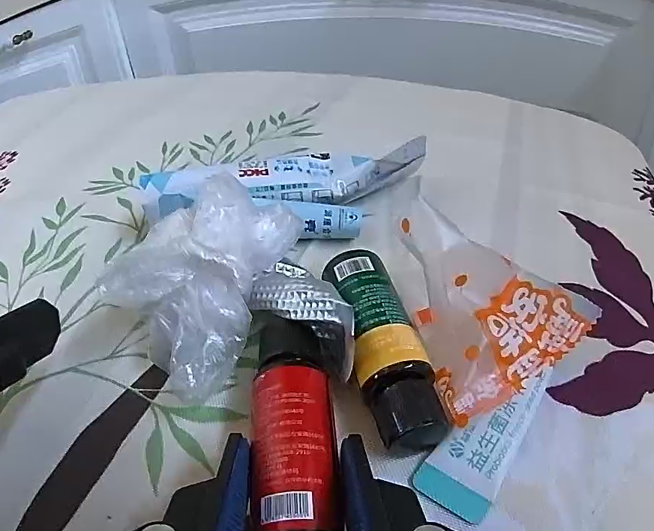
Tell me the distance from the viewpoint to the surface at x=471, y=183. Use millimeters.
About 234 millimeters.
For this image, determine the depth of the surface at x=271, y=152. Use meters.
About 0.271 meters.
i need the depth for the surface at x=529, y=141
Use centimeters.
About 27.6 centimeters.
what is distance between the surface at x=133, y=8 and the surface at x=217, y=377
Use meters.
About 0.607 meters.
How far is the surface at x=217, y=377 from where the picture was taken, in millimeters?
About 138 millimeters.
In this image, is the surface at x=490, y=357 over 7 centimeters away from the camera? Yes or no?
Yes.
